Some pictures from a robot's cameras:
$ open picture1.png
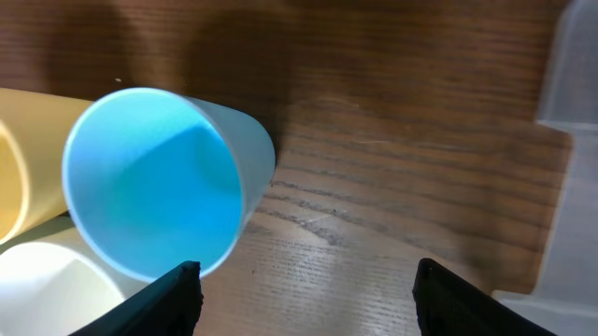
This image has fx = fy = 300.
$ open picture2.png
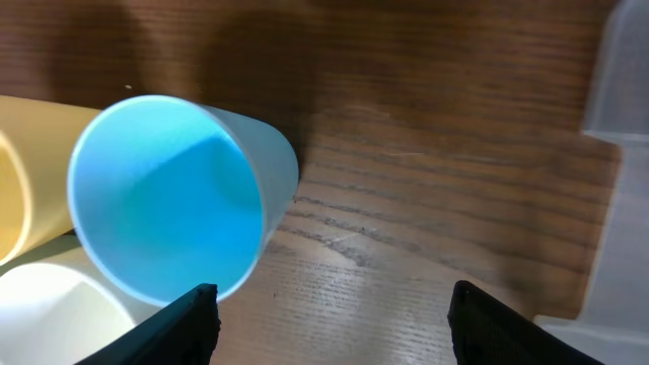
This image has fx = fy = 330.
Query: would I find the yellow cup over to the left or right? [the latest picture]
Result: Left.
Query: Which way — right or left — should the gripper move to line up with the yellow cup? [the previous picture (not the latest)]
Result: Left.
